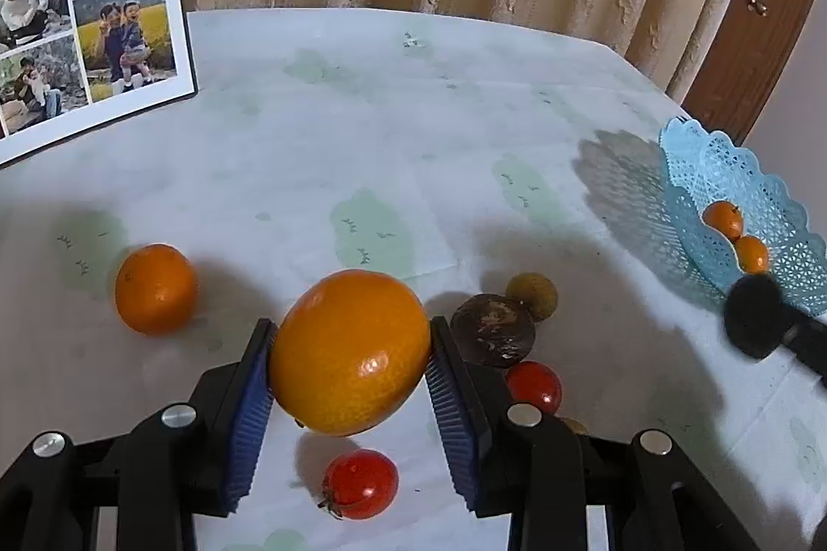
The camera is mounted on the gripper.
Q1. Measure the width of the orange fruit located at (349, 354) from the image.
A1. Around 3.4 cm across.

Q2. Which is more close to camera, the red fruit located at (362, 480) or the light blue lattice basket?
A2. It's the red fruit.

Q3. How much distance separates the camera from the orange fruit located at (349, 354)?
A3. Roughly 9.4 cm.

